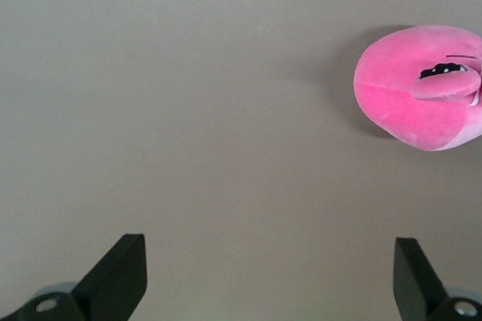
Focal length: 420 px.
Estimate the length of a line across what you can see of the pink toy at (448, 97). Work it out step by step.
Physical span ~ 14.2 cm
Opposite edges: (416, 27), (468, 139)
Span in the image = sqrt((468 - 416)**2 + (139 - 27)**2) = 123 px
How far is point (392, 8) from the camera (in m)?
0.559
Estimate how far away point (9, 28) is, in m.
0.608
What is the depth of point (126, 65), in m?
0.605
